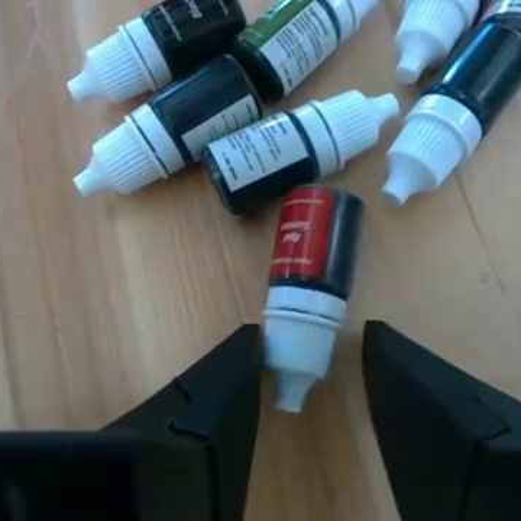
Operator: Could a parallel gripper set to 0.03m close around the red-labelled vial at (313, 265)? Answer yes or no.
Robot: Yes.
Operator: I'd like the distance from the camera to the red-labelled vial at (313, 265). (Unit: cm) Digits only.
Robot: 9.8
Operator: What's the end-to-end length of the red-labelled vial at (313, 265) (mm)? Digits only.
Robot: 49
